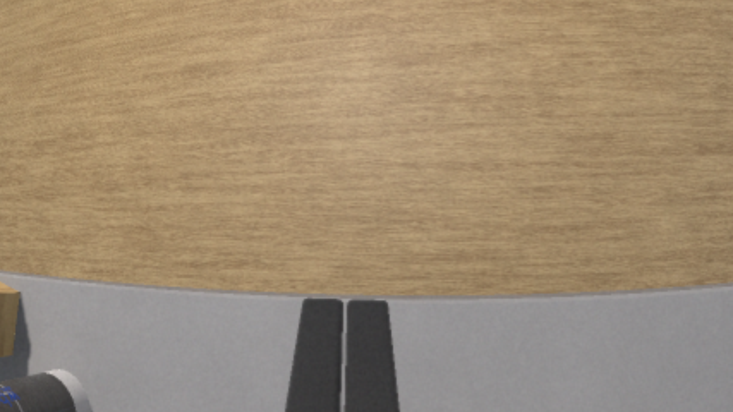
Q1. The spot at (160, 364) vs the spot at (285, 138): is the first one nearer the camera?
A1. Yes.

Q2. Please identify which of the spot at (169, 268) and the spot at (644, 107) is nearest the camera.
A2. spot at (644, 107)

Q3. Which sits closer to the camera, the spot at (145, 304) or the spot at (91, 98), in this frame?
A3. spot at (145, 304)

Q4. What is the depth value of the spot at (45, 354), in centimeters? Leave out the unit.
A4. 30.8

